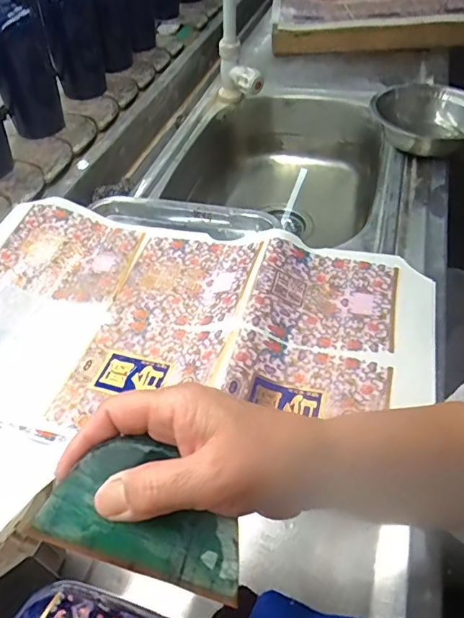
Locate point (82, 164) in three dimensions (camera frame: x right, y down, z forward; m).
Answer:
(-0.210, -0.203, 0.695)

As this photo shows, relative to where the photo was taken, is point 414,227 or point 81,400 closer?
point 81,400

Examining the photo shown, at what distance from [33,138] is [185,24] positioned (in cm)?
61.1

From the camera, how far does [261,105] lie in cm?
86.2

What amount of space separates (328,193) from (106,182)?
0.427m

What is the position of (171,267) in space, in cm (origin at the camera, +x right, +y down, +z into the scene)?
(-6.9, -4.8, 56.7)

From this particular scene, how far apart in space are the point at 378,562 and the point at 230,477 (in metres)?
0.192

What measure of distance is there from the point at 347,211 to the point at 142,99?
1.401 feet

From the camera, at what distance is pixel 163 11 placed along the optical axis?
3.901 ft

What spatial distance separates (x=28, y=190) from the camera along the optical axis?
65.5 centimetres

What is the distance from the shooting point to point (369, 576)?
0.340 metres

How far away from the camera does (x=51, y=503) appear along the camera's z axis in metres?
0.232

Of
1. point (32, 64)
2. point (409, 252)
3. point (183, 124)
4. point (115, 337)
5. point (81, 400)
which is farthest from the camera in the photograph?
point (183, 124)

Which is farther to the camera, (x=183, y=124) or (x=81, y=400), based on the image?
(x=183, y=124)

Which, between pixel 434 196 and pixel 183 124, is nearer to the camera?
pixel 434 196

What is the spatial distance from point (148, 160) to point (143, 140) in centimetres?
7.7

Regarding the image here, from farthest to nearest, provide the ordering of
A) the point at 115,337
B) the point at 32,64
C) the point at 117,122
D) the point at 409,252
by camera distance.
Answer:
the point at 117,122, the point at 32,64, the point at 409,252, the point at 115,337

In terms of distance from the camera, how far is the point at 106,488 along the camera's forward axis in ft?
0.747

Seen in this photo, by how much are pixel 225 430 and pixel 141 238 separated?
0.420 metres

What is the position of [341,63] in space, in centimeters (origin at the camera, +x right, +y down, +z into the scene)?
(22.7, -51.0, 102.7)

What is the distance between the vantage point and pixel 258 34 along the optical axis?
3.957 feet

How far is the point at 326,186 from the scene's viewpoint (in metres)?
0.924

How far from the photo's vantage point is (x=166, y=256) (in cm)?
58.2
